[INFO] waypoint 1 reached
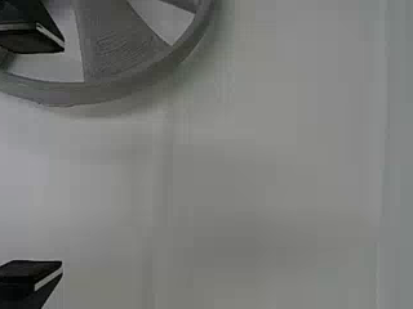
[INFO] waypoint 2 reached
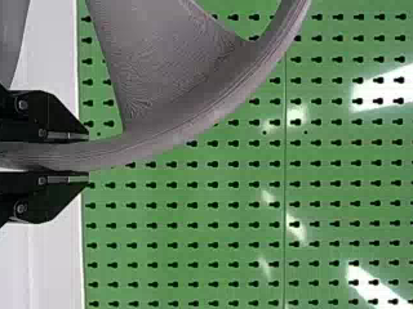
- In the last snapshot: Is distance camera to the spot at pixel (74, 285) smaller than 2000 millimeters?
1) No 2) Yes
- 2) Yes
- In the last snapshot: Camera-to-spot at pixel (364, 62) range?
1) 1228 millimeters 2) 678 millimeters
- 2) 678 millimeters
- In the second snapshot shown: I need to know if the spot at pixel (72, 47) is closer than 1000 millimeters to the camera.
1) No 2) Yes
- 2) Yes
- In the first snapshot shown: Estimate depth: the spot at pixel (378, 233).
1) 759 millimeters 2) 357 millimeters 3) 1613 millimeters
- 2) 357 millimeters
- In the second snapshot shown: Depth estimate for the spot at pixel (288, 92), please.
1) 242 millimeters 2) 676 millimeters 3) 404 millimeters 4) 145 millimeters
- 2) 676 millimeters
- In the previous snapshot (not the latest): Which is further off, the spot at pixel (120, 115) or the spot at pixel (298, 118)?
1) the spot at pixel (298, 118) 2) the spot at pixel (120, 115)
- 1) the spot at pixel (298, 118)
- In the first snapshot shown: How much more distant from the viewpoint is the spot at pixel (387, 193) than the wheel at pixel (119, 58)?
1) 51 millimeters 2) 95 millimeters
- 2) 95 millimeters
